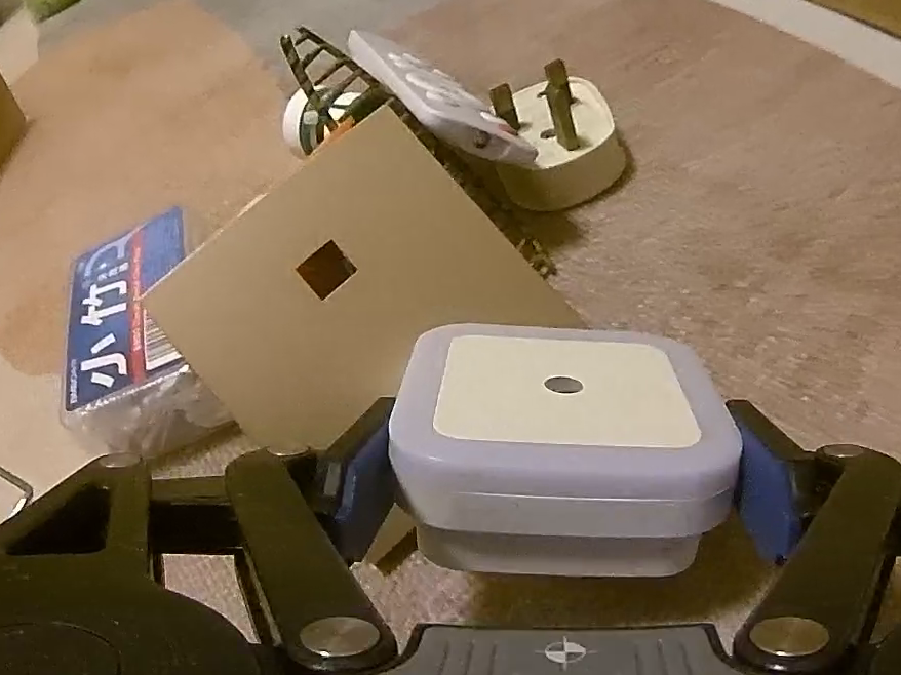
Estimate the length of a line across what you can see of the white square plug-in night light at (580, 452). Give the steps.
Physical size ≈ 5.1 cm
Edge pixels: (390, 442), (738, 461)
Size in the image = sqrt((738 - 390)^2 + (461 - 442)^2) = 349 px
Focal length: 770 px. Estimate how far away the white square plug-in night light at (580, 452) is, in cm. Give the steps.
Distance from the camera = focal length * physical size / size in the image = 770 * 5.1 / 349 = 11.3 cm
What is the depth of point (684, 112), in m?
0.288
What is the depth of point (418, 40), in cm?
36.9
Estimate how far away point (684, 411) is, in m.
0.117
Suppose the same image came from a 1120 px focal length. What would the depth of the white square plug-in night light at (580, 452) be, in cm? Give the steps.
Distance from the camera = focal length * physical size / size in the image = 1120 * 5.1 / 349 = 16.4 cm
